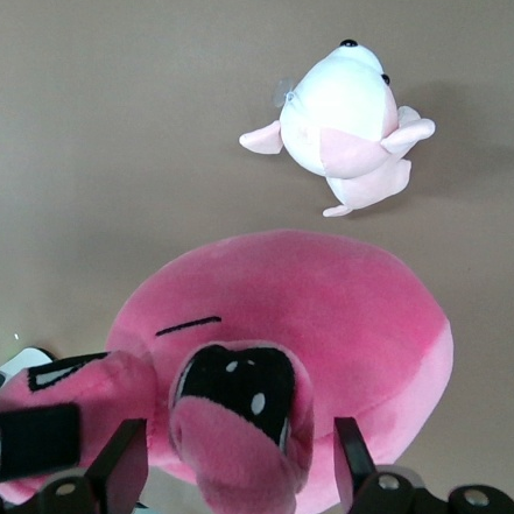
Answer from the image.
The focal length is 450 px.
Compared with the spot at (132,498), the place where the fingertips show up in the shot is higher.
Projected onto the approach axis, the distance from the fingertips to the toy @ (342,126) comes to 225 millimetres.
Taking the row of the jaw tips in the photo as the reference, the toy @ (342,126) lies above it.
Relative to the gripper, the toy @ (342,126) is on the right.
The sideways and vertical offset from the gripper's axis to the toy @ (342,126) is 73 millimetres to the right and 154 millimetres up.
